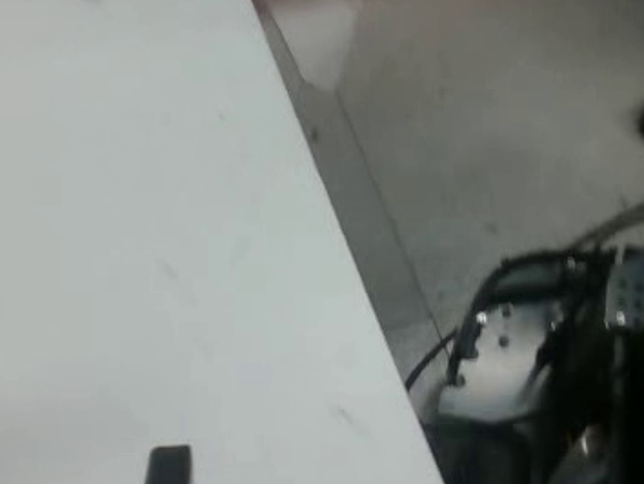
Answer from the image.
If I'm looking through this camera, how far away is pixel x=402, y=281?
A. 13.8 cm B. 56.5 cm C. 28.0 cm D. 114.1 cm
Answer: D. 114.1 cm
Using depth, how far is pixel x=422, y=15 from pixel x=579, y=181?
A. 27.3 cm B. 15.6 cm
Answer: A. 27.3 cm
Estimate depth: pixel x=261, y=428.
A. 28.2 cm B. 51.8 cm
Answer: B. 51.8 cm
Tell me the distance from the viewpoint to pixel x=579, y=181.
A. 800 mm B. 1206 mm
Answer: B. 1206 mm
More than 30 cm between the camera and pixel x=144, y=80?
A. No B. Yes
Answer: B. Yes
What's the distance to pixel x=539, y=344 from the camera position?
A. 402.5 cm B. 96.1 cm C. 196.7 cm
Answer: B. 96.1 cm
